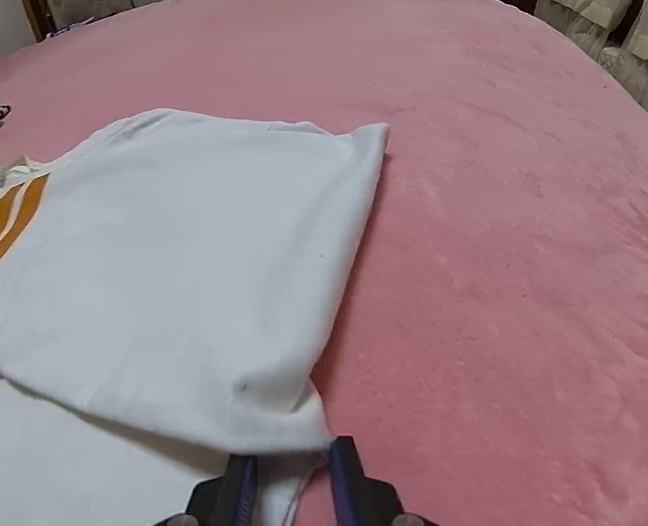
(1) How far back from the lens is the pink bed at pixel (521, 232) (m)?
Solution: That's 0.171 m.
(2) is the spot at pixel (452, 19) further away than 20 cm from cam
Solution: Yes.
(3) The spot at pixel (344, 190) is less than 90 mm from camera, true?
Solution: No.
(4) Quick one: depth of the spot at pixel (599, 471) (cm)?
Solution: Its depth is about 9.6 cm.
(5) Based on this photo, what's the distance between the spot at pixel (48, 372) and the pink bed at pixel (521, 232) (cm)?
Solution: That's roughly 21.4 cm.
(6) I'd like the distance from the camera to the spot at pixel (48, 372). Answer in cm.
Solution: Roughly 13.1 cm.
